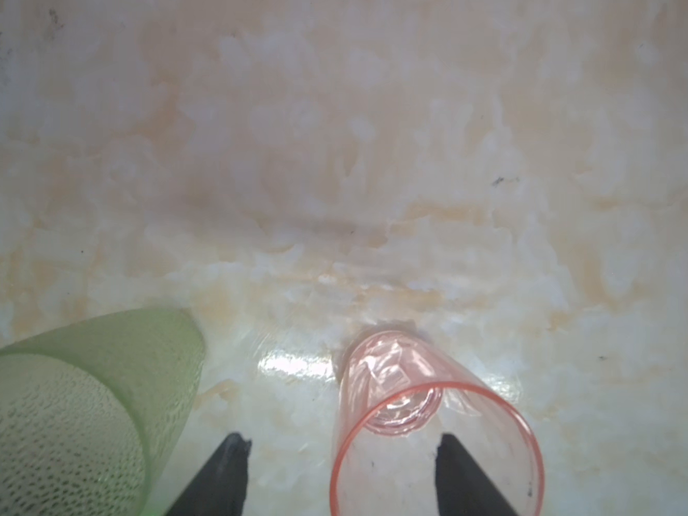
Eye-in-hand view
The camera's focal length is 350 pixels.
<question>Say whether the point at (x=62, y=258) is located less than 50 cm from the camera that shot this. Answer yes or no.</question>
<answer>yes</answer>
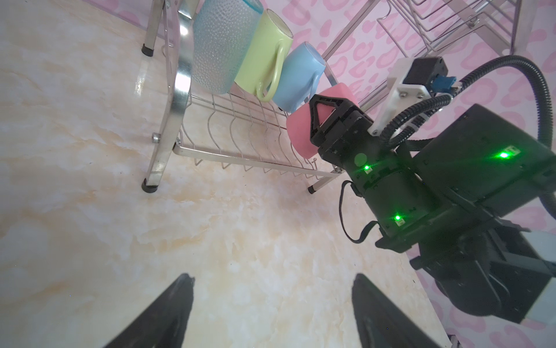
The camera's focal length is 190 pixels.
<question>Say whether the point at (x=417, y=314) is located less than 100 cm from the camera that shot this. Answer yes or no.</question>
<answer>yes</answer>
